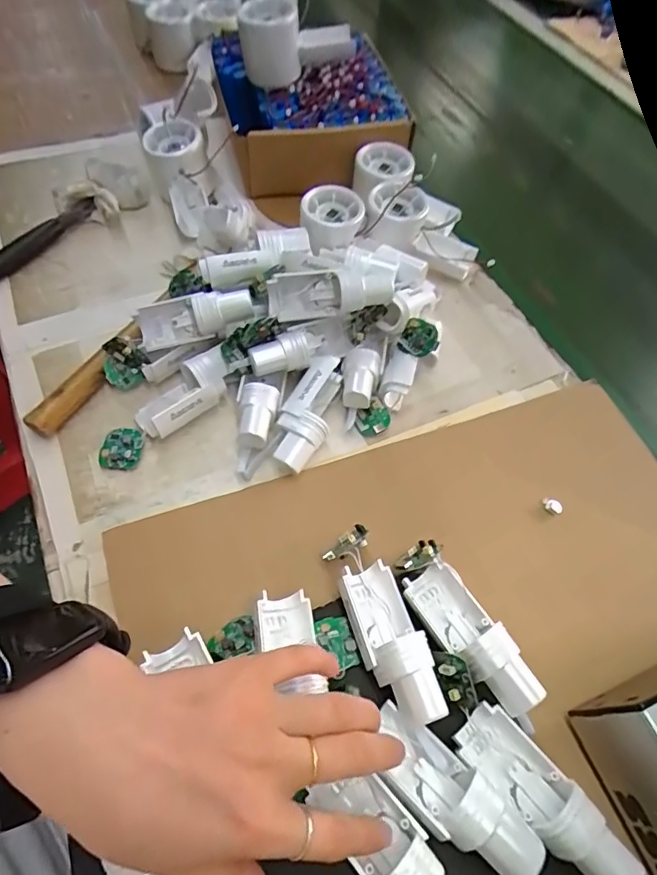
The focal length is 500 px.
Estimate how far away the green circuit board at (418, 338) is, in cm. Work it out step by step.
Edges: (401, 333), (438, 348)
True size: about 3.2 cm
Size in the image = sqrt((438 - 401)^2 + (348 - 333)^2) = 40 px
Depth = focal length * true size / size in the image = 500 * 3.2 / 40 = 40.0 cm
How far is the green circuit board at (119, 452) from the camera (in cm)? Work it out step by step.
Edges: (99, 449), (143, 449)
True size: about 3.2 cm
Size in the image = 143 - 99 = 44 px
Depth = focal length * true size / size in the image = 500 * 3.2 / 44 = 36.4 cm
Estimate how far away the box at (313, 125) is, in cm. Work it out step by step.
Edges: (228, 115), (413, 116)
True size: about 21.1 cm
Size in the image = sqrt((413 - 228)^2 + (116 - 115)^2) = 185 px
Depth = focal length * true size / size in the image = 500 * 21.1 / 185 = 57.0 cm
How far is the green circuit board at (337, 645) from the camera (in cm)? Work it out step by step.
Edges: (320, 619), (341, 679)
True size: about 3.8 cm
Size in the image = sqrt((341 - 320)^2 + (679 - 619)^2) = 64 px
Depth = focal length * true size / size in the image = 500 * 3.8 / 64 = 29.7 cm
